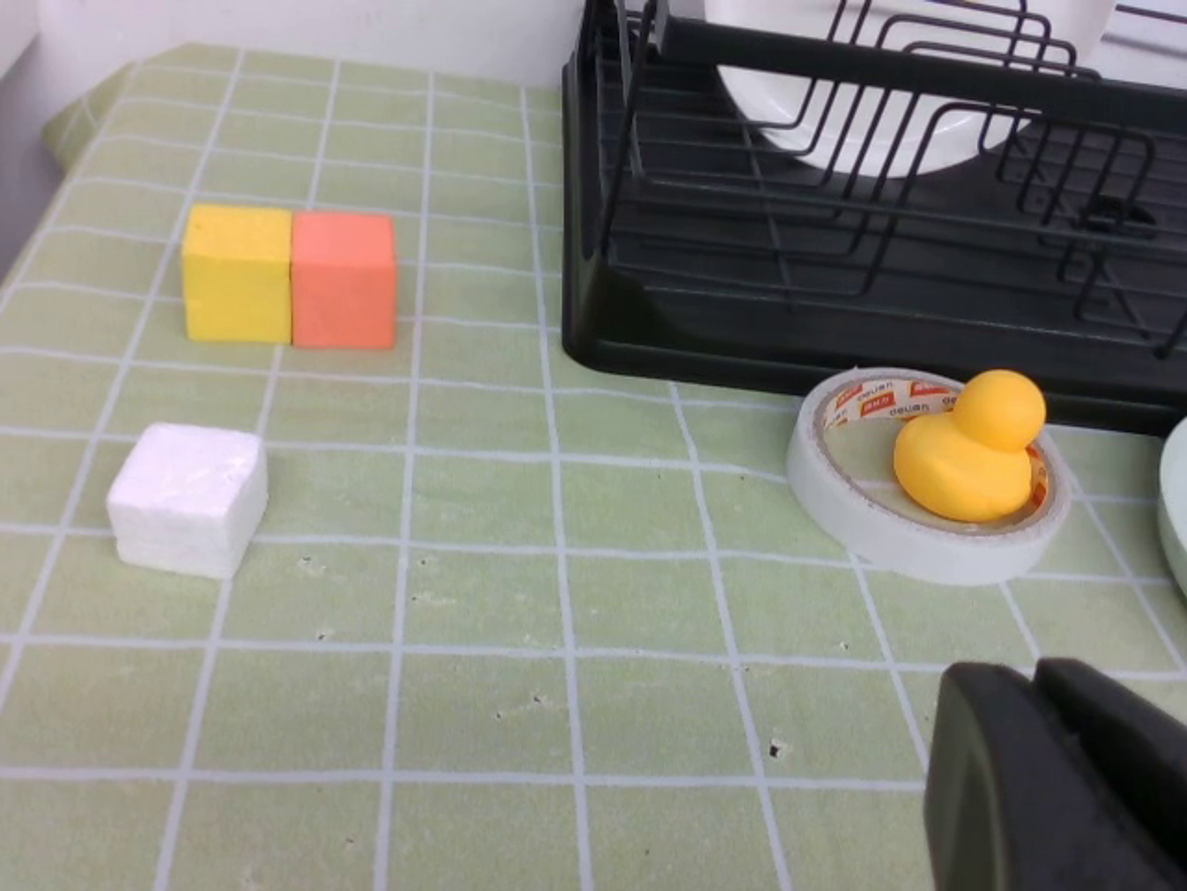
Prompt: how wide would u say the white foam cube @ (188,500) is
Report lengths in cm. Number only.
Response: 4.4

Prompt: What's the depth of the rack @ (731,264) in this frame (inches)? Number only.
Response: 18.7

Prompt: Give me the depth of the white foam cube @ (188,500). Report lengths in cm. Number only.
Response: 32.2

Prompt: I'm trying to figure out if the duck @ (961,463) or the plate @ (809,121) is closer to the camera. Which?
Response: duck

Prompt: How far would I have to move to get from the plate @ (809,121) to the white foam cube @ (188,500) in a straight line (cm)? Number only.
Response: 36.2

